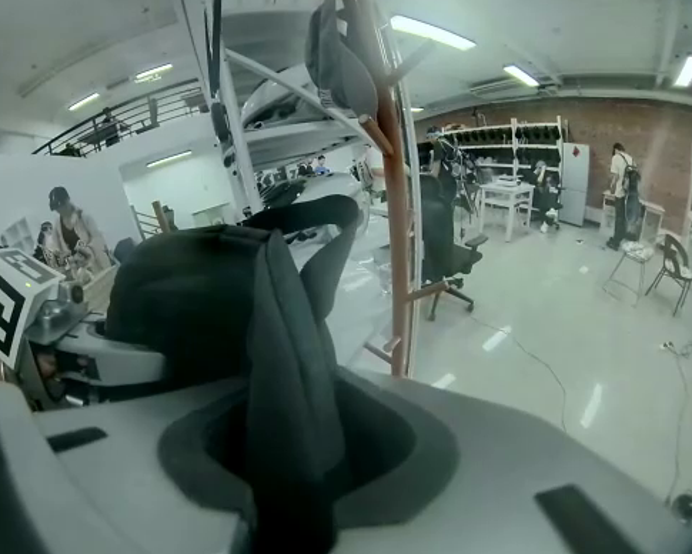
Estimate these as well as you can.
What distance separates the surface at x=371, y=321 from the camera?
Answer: 0.97 meters or so.
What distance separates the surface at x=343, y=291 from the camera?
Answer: 1.17 meters or so.
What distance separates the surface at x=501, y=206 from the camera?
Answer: 2.97 meters or so.
